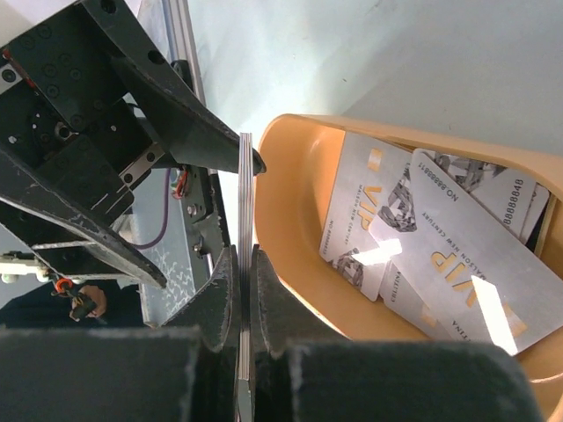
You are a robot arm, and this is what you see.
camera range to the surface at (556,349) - 14 cm
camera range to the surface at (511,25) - 15 cm
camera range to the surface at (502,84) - 16 cm
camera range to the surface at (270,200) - 26 cm
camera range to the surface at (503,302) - 16 cm
